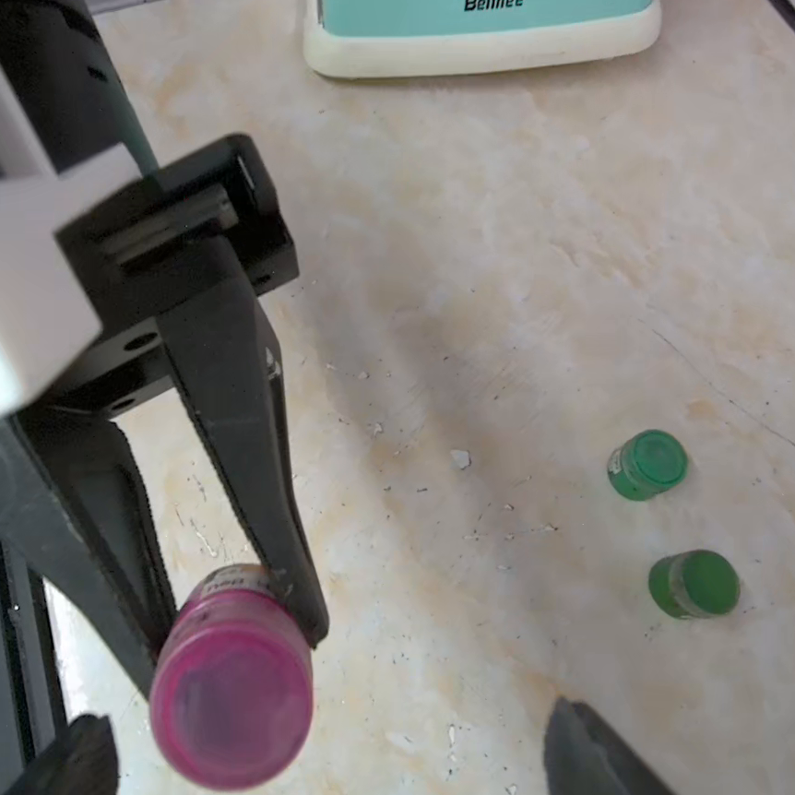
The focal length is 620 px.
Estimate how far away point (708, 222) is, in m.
0.47
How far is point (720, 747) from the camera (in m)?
0.34
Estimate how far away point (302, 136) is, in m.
0.49
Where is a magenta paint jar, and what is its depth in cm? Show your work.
Location: (235, 658)
Opposite edges: (154, 678), (311, 678)
Size in the image = 311 - 154 = 157 px
Real size: about 3.1 cm
Depth = focal length * real size / size in the image = 620 * 3.1 / 157 = 12.2 cm
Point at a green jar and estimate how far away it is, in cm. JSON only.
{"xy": [647, 466], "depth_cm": 36.1}
